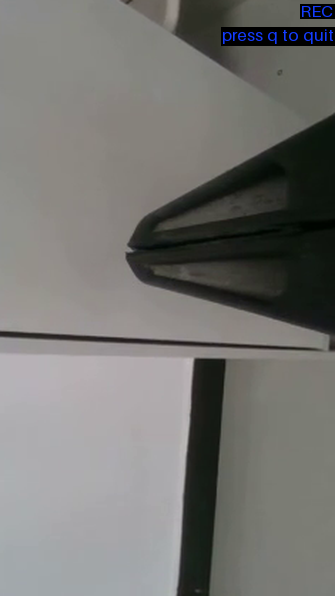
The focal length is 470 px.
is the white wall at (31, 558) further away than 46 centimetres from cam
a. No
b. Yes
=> b
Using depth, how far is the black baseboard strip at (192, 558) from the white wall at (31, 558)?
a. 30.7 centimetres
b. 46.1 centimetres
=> a
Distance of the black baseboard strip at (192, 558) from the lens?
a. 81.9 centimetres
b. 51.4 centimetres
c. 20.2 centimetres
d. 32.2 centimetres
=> a
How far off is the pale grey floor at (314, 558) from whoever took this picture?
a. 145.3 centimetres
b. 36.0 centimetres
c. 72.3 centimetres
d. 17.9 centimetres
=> c
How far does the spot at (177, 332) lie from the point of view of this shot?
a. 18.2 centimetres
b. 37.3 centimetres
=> b
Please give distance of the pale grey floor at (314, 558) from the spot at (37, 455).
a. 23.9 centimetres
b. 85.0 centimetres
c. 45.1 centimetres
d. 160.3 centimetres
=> c
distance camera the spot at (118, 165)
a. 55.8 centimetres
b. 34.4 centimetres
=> b
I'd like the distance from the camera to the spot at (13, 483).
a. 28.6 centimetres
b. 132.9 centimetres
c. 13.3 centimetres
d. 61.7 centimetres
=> d
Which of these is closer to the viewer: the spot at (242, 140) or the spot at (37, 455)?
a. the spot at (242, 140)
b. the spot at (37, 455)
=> a
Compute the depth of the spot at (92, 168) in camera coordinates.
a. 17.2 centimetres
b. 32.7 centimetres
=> b
